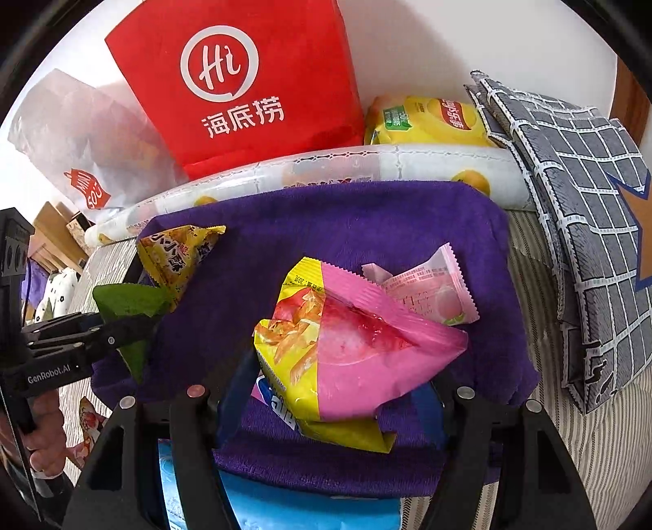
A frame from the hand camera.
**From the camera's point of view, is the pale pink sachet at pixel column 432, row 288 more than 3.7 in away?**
Yes

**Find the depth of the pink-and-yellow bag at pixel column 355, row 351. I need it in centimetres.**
Approximately 8 cm.

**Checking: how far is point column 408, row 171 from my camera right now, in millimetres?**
Roughly 181 mm from the viewpoint.

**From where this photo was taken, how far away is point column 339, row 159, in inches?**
7 in.

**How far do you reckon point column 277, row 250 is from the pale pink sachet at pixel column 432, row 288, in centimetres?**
Estimated: 13 cm.

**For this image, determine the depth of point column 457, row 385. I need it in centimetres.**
Point column 457, row 385 sits about 7 cm away.

